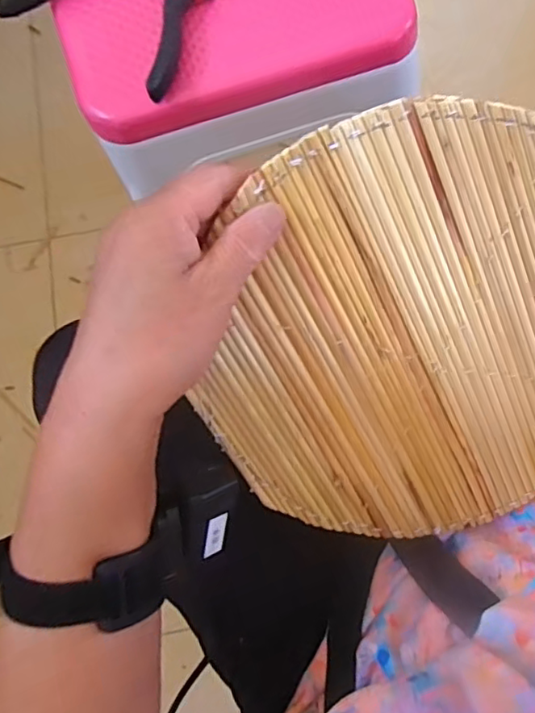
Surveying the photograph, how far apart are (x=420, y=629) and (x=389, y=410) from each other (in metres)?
0.136

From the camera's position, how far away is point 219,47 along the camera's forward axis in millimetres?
435

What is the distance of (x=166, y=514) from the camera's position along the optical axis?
297 mm

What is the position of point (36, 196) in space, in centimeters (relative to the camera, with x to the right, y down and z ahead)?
(-32.5, -23.6, 93.3)

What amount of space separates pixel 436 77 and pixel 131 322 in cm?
84.5

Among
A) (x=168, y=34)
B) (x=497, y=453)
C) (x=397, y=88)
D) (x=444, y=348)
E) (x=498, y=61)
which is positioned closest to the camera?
(x=444, y=348)

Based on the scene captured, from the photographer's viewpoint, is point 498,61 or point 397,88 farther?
point 498,61

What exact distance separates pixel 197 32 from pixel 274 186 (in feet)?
0.759

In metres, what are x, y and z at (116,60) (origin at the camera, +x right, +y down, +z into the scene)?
(-0.101, -0.212, 0.444)

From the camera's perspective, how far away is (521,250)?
279mm

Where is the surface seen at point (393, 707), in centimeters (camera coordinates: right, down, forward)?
(6.4, 17.5, 27.4)

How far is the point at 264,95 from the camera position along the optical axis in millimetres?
446

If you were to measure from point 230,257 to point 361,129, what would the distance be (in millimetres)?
84

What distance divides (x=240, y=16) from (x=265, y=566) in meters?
0.402

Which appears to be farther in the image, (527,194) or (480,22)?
(480,22)

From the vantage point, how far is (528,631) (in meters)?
0.271

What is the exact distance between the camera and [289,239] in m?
0.284

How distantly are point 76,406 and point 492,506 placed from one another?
10.44 inches

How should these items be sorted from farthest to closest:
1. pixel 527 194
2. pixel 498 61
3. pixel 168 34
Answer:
pixel 498 61 → pixel 168 34 → pixel 527 194

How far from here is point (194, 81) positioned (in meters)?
0.431

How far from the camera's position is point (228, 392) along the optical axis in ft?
1.076

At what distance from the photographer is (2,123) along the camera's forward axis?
96.0 centimetres
